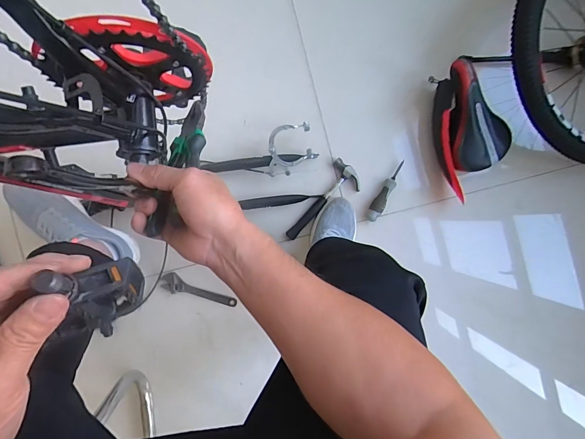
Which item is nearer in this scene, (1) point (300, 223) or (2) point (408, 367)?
(2) point (408, 367)

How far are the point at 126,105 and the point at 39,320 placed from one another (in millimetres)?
219

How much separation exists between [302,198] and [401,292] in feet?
1.594

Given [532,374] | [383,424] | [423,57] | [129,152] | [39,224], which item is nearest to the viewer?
[383,424]

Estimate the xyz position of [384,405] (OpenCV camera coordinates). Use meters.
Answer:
(0.068, 0.137, 0.254)

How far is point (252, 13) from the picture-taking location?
0.865 m

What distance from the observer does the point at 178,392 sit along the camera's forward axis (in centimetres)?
85.6

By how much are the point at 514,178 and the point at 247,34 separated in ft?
4.917

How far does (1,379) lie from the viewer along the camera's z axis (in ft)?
0.640

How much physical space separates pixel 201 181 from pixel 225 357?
0.642 meters

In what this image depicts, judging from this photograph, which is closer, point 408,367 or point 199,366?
point 408,367

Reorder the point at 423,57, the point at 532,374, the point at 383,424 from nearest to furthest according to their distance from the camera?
the point at 383,424
the point at 423,57
the point at 532,374

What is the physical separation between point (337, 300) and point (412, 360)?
7.4cm

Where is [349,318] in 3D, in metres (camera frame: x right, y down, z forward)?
(0.047, 0.082, 0.287)

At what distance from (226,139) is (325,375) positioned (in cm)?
71.6

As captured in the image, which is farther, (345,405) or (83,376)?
(83,376)

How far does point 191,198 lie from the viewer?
316mm

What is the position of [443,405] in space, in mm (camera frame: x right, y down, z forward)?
(109, 134, 249)

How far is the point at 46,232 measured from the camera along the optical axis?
0.663 m

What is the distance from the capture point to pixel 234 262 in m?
0.319

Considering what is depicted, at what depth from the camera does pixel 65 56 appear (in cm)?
28.4

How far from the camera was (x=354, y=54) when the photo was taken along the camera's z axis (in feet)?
2.798

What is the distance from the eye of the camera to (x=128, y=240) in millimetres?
767
